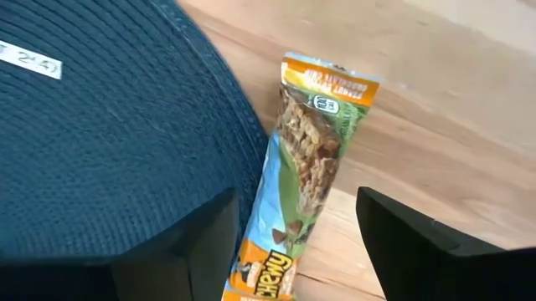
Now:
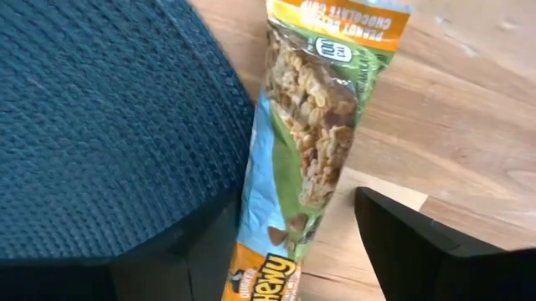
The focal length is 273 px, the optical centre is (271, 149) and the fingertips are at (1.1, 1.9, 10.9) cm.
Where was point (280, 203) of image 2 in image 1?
[282, 211]
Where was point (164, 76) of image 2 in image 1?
[204, 113]
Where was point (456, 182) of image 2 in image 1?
[420, 205]
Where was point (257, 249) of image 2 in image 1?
[263, 246]
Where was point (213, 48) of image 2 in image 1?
[241, 96]
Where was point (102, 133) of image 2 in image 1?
[154, 151]
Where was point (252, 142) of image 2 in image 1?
[265, 165]
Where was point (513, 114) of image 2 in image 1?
[463, 156]
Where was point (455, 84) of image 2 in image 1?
[418, 131]
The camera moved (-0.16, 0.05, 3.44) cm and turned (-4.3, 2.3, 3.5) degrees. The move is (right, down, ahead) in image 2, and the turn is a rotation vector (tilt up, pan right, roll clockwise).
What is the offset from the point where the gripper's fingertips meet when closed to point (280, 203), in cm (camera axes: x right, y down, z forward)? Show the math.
Same point in image 1: (282, 211)
Lens distortion: small
With the camera's turn undone = (282, 211) rotated by (4.3, -2.3, -3.5) degrees = (274, 189)
Parallax in y = 189 - 203 = -14 px
Pixels from centre = 189 - 149 = 40 px
Depth = (focal length * move down - pixels from centre * move ahead) / parallax = (273 * 0.05 - 40 * 3.44) / (-14) = (13.65 - 137.6) / (-14) = -123.95 / (-14) = 8.9 cm
Right of the camera = (x - centre x) * depth / focal length = (280 - 271) * 8.9 / 273 = 0.3 cm
Down from the camera = (y - centre y) * depth / focal length = (203 - 149) * 8.9 / 273 = 1.8 cm
Offset = (right, down, depth) - fingertips = (0.3, 1.8, 8.9) - (1.1, 1.9, 10.9) = (-0.8, -0.1, -2.0) cm
Between the fingers? yes
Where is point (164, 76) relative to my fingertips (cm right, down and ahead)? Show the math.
Same point in image 1: (204, 113)
Lens distortion: small
With the camera's turn undone = (204, 113) rotated by (4.3, -2.3, -3.5) degrees = (189, 96)
Parallax in x = 189 - 164 = 25 px
Pixels from centre = 189 - 271 = -82 px
Depth = (focal length * move right - pixels from centre * move ahead) / parallax = (273 * (-0.16) - (-82) * 3.44) / 25 = (-43.68 - (-282.08)) / 25 = 238.4 / 25 = 9.5 cm
Right of the camera = (x - centre x) * depth / focal length = (164 - 271) * 9.5 / 273 = -3.7 cm
Down from the camera = (y - centre y) * depth / focal length = (76 - 149) * 9.5 / 273 = -2.5 cm
Offset = (right, down, depth) - fingertips = (-3.7, -2.5, 9.5) - (1.1, 1.9, 10.9) = (-4.8, -4.4, -1.4) cm
Between the fingers? no
